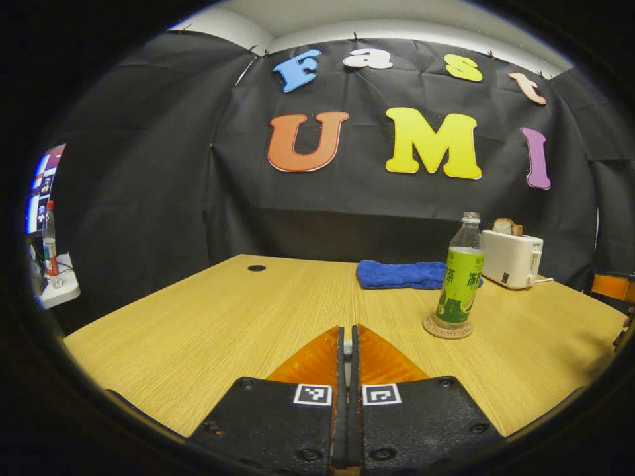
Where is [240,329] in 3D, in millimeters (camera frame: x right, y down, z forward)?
(-120, 153, 276)

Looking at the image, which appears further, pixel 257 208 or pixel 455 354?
pixel 257 208

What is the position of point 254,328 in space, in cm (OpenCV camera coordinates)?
(-9.8, 15.3, 28.3)

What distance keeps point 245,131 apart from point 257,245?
0.57m

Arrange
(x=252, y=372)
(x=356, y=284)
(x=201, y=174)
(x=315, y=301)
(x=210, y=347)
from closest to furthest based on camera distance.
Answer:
(x=252, y=372)
(x=210, y=347)
(x=315, y=301)
(x=356, y=284)
(x=201, y=174)

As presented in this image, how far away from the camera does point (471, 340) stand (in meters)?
0.21

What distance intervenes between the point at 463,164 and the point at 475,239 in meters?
0.51

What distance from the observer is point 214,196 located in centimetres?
82.6

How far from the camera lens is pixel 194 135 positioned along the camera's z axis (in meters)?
0.70

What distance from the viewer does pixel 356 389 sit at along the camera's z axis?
0.07 m

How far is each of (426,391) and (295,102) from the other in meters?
1.04

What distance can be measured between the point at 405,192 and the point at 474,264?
0.46m

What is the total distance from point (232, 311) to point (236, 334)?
7.5 centimetres

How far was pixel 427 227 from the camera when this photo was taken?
62.0 cm

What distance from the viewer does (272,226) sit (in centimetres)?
77.5

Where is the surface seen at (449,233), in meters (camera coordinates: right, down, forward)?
(0.433, -0.020, 0.600)

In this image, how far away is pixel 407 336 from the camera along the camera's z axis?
10.13 inches

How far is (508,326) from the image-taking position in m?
0.22

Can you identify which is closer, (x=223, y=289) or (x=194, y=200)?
(x=223, y=289)

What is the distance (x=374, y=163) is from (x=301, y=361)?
2.298 ft

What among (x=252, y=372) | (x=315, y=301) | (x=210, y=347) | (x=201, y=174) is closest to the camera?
(x=252, y=372)

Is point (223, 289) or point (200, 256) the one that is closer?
point (223, 289)

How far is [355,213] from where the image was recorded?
2.236ft
